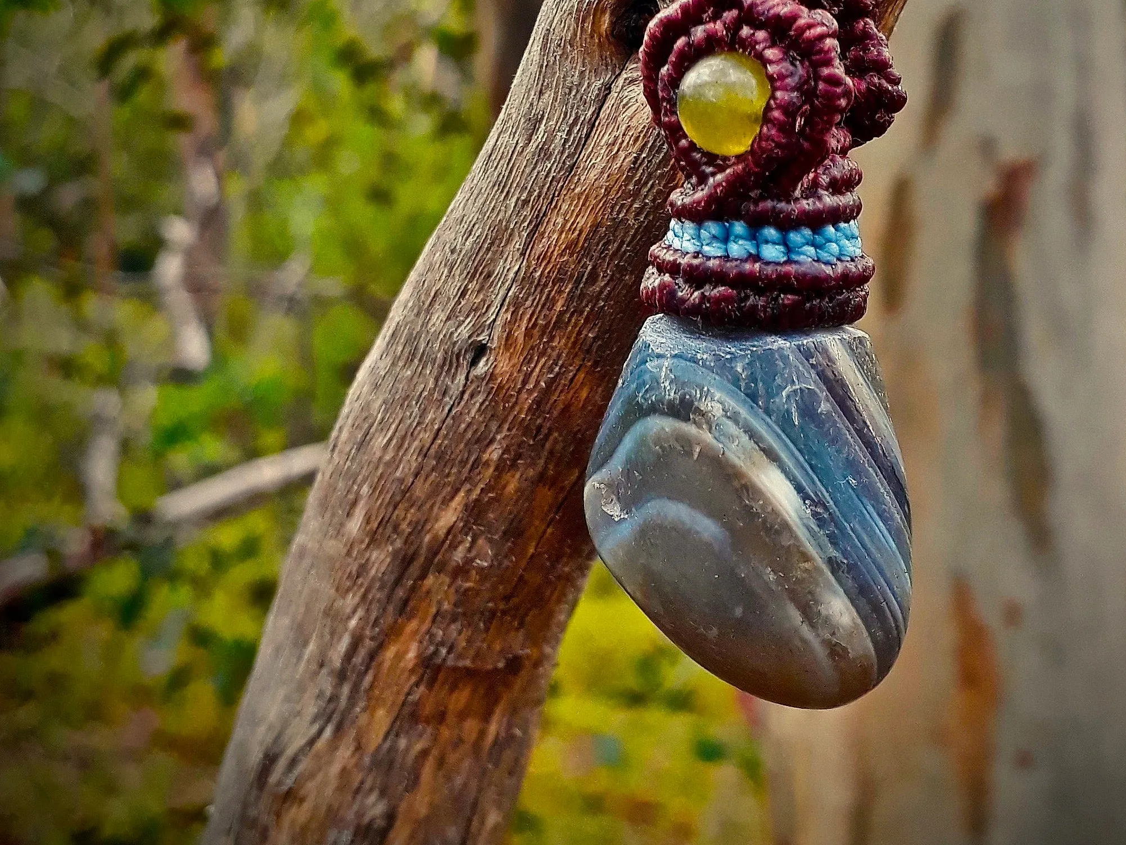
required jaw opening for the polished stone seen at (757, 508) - 24 millimeters
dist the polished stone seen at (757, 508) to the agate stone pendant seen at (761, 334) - 14 millimeters
